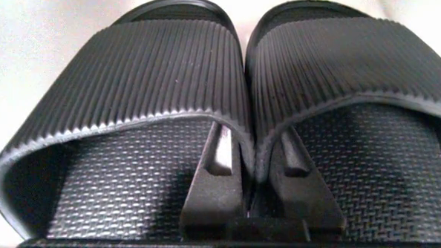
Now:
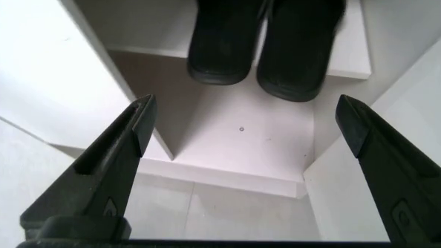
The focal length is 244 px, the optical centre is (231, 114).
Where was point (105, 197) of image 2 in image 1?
on the gripper
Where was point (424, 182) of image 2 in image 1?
on the gripper
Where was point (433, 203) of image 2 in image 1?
on the gripper
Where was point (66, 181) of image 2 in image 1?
on the gripper
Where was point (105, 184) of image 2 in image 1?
on the gripper
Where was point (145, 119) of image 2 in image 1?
on the gripper
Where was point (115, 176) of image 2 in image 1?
on the gripper
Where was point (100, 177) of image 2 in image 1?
on the gripper
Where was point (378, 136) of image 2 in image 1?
on the gripper
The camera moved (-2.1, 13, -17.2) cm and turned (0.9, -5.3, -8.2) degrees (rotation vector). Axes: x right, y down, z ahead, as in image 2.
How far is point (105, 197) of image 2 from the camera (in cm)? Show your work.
Same point in image 1: it moves with the camera, so can't triangulate
Depth ≈ 7.5 cm
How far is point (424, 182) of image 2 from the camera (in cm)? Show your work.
Same point in image 1: it moves with the camera, so can't triangulate
Depth ≈ 7.5 cm
